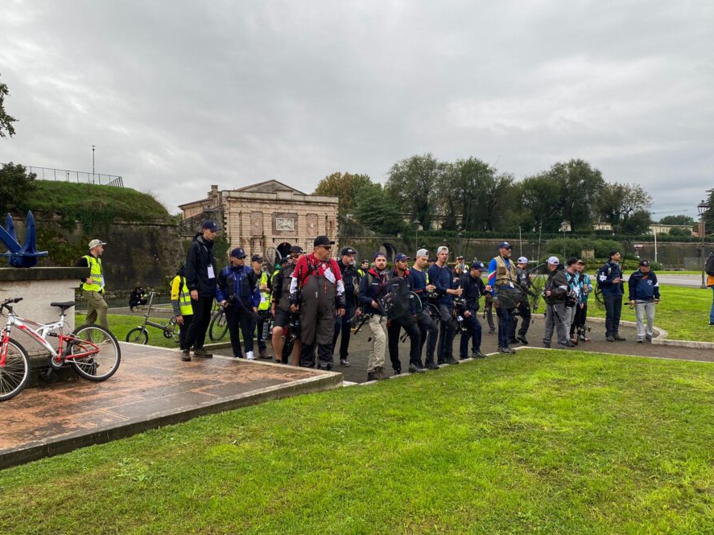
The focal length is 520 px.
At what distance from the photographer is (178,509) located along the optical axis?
3258 mm

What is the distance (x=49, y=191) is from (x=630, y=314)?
32.5 metres

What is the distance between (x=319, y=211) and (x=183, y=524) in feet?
177

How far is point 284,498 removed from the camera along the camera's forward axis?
3400mm

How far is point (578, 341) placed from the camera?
11.4 metres

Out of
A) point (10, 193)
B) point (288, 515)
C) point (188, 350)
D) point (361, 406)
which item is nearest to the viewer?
point (288, 515)

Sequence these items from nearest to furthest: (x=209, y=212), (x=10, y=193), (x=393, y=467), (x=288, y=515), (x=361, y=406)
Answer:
(x=288, y=515) → (x=393, y=467) → (x=361, y=406) → (x=10, y=193) → (x=209, y=212)

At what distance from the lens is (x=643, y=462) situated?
13.5 feet

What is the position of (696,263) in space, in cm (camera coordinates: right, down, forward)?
(4642, -56, 7178)

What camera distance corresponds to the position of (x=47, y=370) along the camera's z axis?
6255 mm

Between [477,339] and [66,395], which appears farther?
[477,339]

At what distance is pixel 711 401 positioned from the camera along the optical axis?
5.88 m

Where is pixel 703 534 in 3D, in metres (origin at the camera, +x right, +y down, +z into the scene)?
(2.03, 1.56, 3.07)

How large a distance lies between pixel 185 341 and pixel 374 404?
3690 millimetres

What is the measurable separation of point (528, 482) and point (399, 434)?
1.27 m

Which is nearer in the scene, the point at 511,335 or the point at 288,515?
the point at 288,515

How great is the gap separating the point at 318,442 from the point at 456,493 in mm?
1356

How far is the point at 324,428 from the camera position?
15.7 ft

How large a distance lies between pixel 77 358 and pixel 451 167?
235 feet

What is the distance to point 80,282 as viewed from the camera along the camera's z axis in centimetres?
689

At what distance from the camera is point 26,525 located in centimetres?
302

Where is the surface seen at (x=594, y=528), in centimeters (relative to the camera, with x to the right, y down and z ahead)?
(141, 155, 311)
